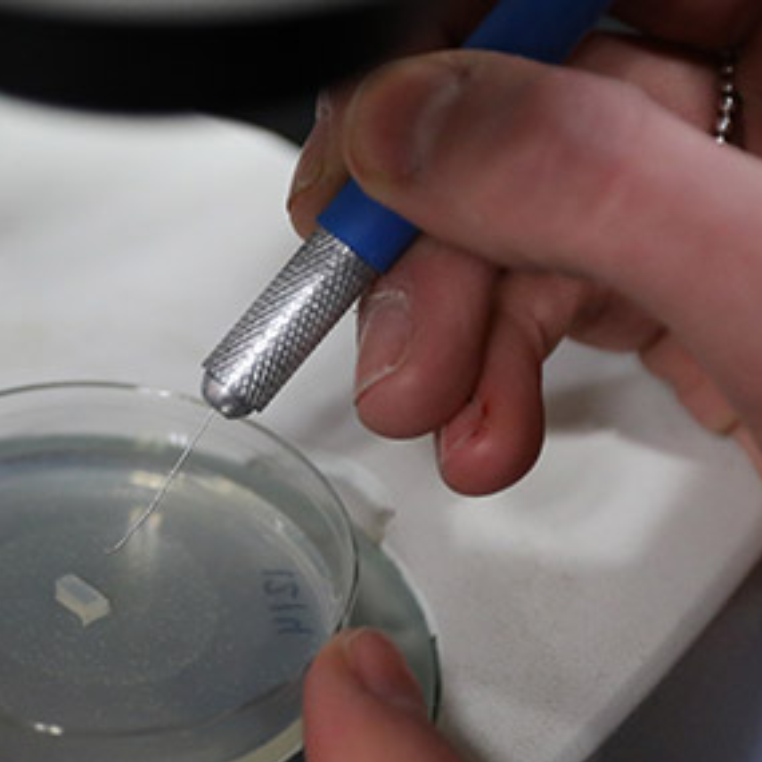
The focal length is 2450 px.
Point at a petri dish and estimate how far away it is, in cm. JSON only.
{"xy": [92, 613], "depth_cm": 28.0}
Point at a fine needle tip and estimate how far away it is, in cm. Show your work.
Pixel: (161, 490)
Edge pixels: (113, 554), (212, 410)
Size in the image = sqrt((212 - 113)^2 + (554 - 410)^2) = 175 px
True size ≈ 2.1 cm
Distance = focal length * true size / size in the image = 2450 * 2.1 / 175 = 29.4 cm
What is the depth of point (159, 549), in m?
0.29
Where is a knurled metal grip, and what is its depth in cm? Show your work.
Pixel: (284, 324)
Edge pixels: (215, 407), (348, 247)
Size in the image = sqrt((348 - 215)^2 + (407 - 247)^2) = 208 px
True size ≈ 2.3 cm
Distance = focal length * true size / size in the image = 2450 * 2.3 / 208 = 27.1 cm
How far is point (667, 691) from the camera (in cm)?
28.7
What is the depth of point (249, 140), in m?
0.37
